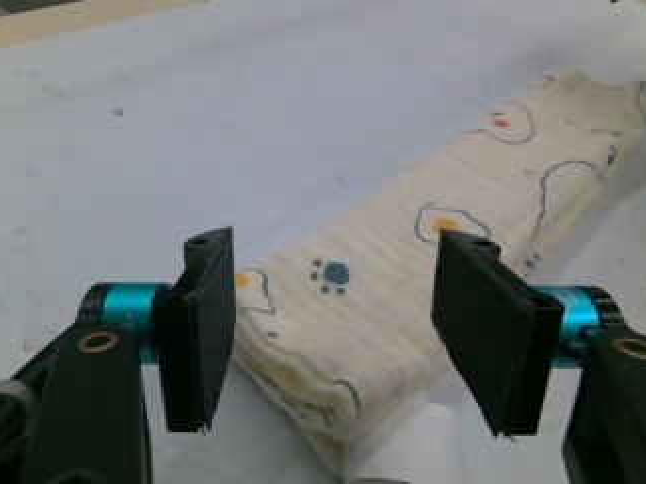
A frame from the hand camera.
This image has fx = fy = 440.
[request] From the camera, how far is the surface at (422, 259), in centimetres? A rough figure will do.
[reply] 17 centimetres.
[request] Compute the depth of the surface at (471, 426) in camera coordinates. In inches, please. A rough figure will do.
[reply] 6 inches.
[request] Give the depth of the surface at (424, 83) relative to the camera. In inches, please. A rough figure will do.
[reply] 12 inches.
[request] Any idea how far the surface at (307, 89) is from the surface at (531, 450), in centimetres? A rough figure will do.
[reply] 22 centimetres.
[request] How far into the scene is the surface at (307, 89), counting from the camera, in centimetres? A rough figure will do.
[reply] 28 centimetres.
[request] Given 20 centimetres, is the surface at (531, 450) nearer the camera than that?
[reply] Yes.
